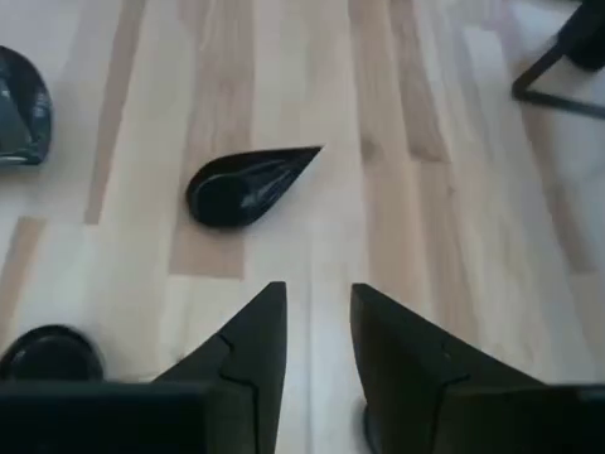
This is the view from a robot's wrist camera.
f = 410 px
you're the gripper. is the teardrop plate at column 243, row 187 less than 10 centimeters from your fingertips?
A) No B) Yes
A
